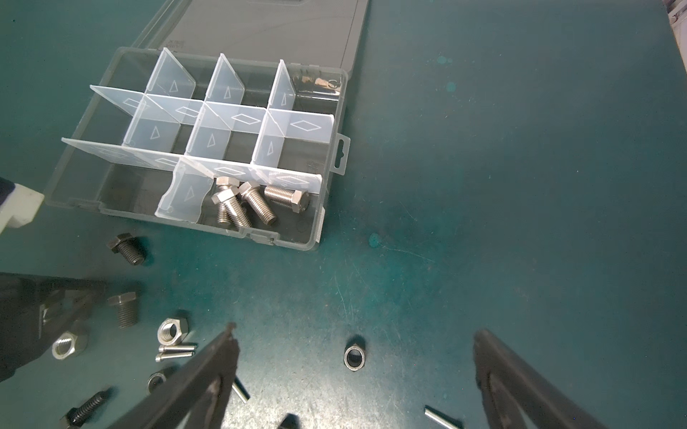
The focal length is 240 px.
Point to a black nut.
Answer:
(355,358)

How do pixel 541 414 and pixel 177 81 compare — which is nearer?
pixel 541 414

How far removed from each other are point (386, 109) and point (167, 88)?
27.9cm

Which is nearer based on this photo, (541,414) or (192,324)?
(541,414)

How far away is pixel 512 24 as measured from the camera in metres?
0.354

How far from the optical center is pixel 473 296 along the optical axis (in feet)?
0.838

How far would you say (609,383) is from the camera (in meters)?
0.228

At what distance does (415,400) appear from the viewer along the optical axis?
233mm

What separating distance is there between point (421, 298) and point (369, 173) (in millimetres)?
148

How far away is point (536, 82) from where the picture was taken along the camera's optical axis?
324 mm

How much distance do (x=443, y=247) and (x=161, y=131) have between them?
0.365m

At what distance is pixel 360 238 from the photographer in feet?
0.915

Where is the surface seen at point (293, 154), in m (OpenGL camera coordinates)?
(-0.077, 0.063, -0.308)

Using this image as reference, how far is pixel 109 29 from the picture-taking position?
400mm

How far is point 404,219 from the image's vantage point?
282 millimetres

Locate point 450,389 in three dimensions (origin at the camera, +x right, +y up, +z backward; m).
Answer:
(0.094, -0.167, -0.234)

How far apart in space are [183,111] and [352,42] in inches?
9.27

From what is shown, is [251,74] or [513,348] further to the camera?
[251,74]
